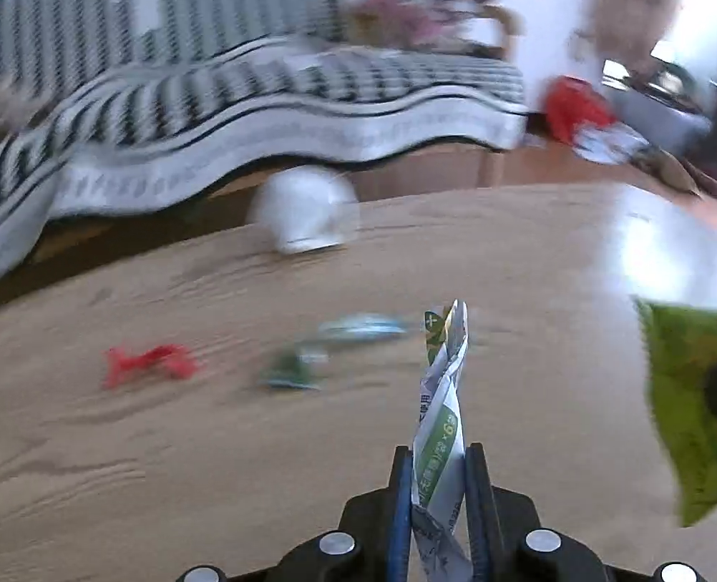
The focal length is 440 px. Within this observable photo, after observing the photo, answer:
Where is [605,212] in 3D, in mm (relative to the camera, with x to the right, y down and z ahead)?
(305, -109, 490)

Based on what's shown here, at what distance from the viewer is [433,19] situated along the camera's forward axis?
1.013 metres

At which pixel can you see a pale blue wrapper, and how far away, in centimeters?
(364, 328), 31.8 centimeters

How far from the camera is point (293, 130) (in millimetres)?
854

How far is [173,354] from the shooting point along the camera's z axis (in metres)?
0.300

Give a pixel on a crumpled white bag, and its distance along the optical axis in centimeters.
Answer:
(307, 216), 37.0 centimeters

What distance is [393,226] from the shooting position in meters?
0.436

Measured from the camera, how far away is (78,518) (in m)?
0.203

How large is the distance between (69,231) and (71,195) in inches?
2.88

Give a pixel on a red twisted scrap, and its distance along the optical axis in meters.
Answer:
(146, 364), 0.297 meters

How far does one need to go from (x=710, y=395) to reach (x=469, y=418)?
17.7cm

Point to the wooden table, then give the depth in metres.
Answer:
(74, 530), 0.196 metres

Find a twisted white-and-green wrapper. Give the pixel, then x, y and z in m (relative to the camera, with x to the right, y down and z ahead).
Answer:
[443, 430], at (0.024, 0.040, 0.119)

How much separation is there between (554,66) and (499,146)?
134.7 cm

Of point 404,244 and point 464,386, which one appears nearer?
point 464,386

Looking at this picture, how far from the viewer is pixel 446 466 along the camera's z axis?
0.110 m

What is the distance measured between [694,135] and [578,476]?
2.626m

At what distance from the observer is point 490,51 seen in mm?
1078

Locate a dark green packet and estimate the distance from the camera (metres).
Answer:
(290, 371), 0.293 metres

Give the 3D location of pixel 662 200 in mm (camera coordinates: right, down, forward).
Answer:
(450, -155, 545)

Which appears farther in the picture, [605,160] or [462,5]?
[605,160]

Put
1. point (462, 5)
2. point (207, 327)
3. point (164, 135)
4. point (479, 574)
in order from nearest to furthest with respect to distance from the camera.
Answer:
point (479, 574)
point (207, 327)
point (164, 135)
point (462, 5)

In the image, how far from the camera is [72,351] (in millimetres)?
309
